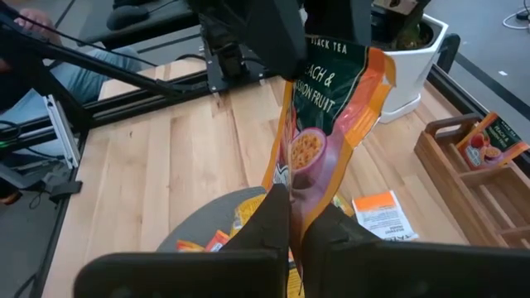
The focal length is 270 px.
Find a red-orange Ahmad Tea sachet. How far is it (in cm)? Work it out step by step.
Position in the image: (492, 145)
Opposite edges: (473, 130), (505, 163)
Apparent size = √((505 - 473)² + (163 - 130)²) = 46 px
True size ≈ 6.0 cm
Depth = focal length · true size / apparent size = 270 · 6.0 / 46 = 35.2 cm
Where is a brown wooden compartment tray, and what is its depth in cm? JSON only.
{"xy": [484, 194], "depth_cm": 36.1}
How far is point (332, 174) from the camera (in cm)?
8.1
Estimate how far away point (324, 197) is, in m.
0.08
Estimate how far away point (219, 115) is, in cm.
56.1
